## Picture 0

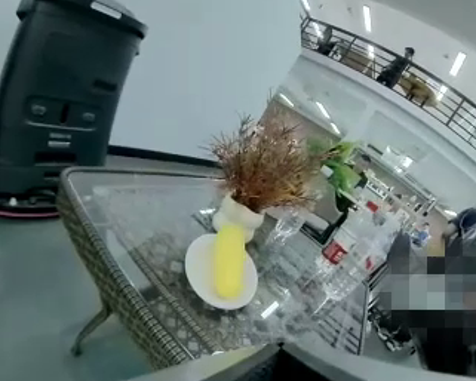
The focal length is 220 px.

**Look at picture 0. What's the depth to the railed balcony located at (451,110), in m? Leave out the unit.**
3.59

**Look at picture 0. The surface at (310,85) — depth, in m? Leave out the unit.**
5.08

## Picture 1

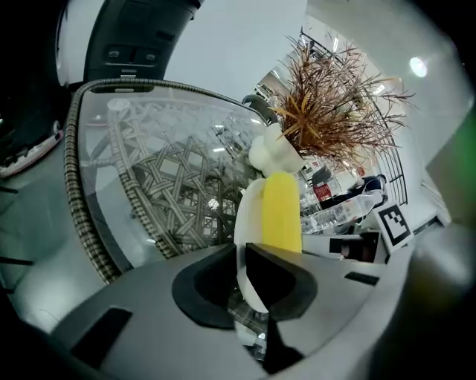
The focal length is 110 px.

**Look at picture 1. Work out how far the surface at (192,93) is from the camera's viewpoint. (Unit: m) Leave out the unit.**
0.21

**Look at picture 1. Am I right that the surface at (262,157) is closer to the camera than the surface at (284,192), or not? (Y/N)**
N

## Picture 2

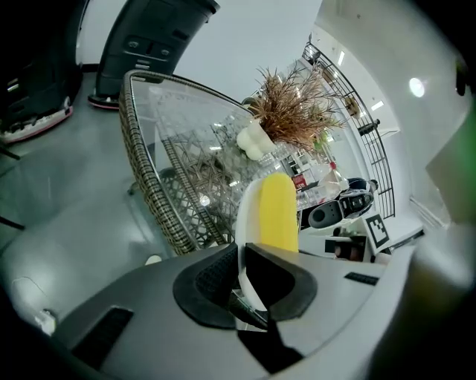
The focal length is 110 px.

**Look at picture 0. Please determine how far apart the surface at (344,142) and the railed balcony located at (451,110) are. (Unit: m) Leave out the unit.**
5.47

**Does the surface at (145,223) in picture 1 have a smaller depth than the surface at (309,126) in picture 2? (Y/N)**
Y

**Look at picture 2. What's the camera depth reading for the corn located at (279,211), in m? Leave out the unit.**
0.13

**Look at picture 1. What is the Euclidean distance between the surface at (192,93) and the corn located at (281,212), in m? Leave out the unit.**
0.31

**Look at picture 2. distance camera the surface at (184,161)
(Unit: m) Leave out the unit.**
0.17

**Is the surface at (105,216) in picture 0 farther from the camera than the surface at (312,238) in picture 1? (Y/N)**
Y

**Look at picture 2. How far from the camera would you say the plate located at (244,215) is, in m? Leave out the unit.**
0.11

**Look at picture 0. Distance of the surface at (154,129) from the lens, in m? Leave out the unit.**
2.26

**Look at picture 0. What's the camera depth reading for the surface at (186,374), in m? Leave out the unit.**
0.06

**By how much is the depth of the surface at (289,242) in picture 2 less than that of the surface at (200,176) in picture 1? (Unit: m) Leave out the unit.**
0.02

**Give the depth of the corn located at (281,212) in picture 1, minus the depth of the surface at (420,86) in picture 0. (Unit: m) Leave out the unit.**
-3.93

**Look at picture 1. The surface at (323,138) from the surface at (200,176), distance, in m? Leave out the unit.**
0.18

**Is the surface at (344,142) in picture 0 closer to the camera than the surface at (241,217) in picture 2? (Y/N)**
N

